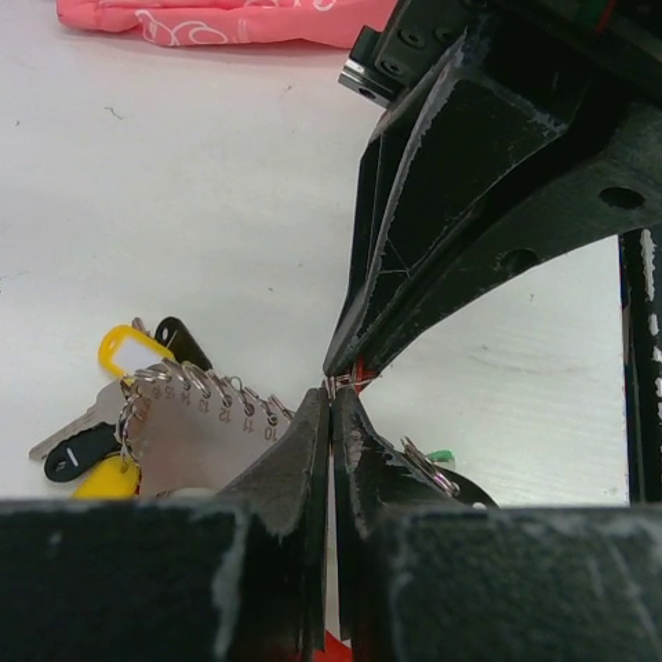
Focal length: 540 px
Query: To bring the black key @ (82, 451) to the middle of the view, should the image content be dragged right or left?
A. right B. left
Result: A
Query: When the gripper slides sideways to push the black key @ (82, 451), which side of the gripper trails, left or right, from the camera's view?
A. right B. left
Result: A
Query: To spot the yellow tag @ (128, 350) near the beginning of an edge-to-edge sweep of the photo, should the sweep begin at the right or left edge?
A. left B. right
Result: A
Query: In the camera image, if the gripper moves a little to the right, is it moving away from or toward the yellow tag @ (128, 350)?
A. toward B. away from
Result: B
